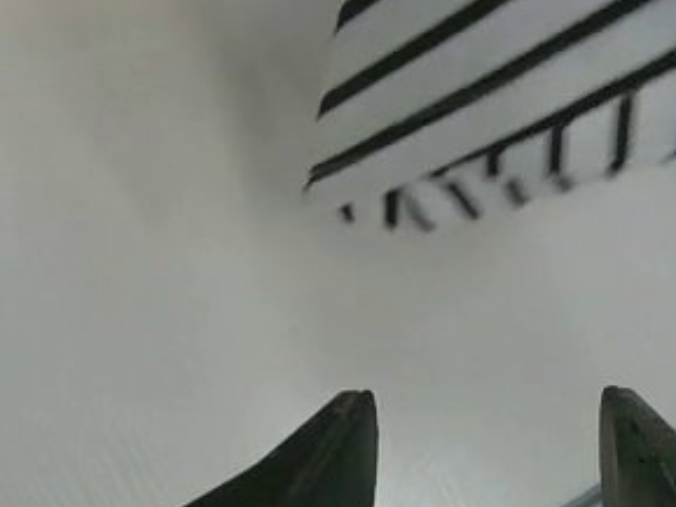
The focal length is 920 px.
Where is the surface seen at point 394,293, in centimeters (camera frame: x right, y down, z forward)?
(2.6, 1.8, 41.7)

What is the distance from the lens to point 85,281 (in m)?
0.375

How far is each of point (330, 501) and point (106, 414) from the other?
0.274 meters

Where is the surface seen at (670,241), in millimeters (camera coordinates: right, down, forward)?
(181, -7, 479)

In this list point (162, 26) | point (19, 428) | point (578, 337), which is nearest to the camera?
point (19, 428)

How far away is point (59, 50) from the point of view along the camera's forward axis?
0.393 meters

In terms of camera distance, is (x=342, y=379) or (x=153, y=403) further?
(x=342, y=379)

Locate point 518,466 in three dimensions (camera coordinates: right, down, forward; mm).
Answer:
(84, 100, 418)

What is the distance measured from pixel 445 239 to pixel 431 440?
0.095m

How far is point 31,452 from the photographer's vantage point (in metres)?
0.354

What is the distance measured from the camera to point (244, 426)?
382 millimetres

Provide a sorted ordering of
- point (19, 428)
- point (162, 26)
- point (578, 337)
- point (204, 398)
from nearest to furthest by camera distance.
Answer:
1. point (19, 428)
2. point (204, 398)
3. point (162, 26)
4. point (578, 337)

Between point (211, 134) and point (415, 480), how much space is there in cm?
17.4

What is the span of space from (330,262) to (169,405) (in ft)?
0.303

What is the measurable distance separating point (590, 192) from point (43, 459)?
287 millimetres

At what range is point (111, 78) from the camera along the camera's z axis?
397mm

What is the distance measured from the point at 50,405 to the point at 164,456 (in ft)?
0.153

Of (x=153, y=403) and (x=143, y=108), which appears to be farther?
(x=143, y=108)

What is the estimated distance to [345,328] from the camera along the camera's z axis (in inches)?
15.98

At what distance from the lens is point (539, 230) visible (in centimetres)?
45.2

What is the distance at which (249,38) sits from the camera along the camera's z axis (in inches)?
16.64

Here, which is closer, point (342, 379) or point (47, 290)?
point (47, 290)

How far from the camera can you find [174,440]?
372 mm
